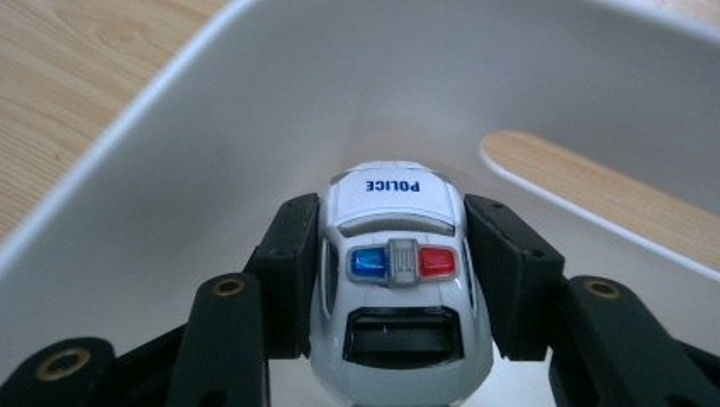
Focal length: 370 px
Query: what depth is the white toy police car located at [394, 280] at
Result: approximately 69 mm
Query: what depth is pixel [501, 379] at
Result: approximately 173 mm
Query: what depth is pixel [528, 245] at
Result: approximately 74 mm
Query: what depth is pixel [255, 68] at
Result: approximately 73 mm
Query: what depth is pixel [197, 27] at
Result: approximately 248 mm
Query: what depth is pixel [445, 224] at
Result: approximately 82 mm
